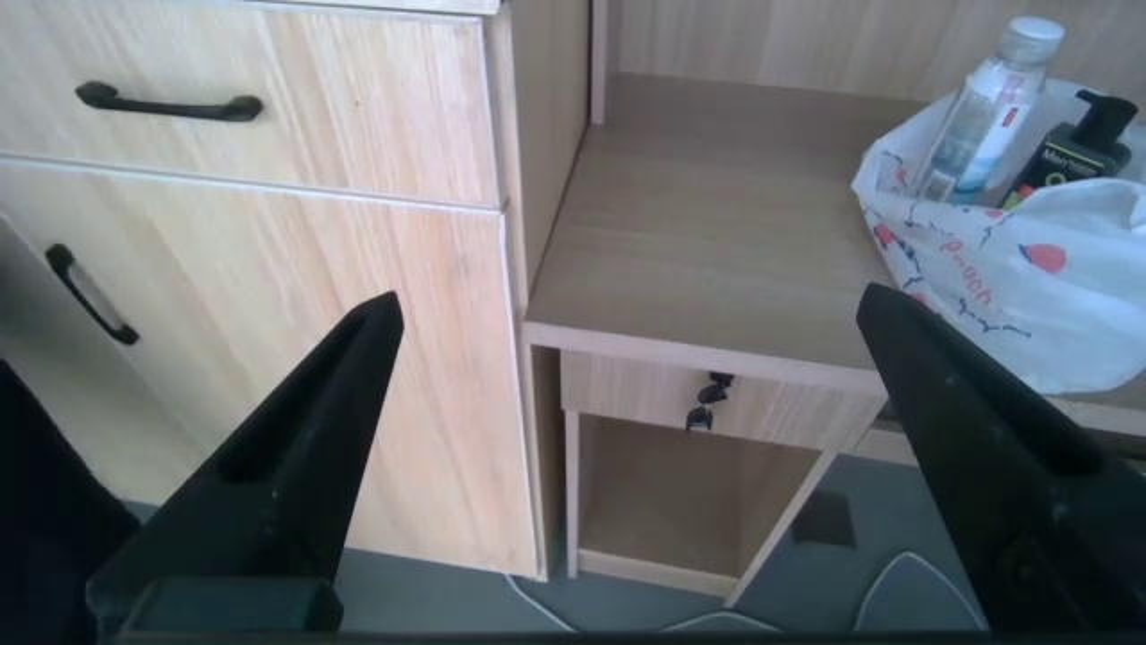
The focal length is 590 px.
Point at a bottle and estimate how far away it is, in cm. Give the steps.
Pixel: (1000, 92)
Edges: (960, 93), (1019, 128)
Apparent size = √((1019 − 960)² + (128 − 93)²) = 69 px
Physical size ≈ 5.2 cm
Distance = focal length × physical size ÷ apparent size = 590 × 5.2 ÷ 69 = 44.5 cm
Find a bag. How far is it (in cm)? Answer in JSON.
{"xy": [1028, 275], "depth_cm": 40.6}
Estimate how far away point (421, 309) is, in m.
0.493
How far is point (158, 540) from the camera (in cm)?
7.3
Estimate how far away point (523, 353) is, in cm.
52.5
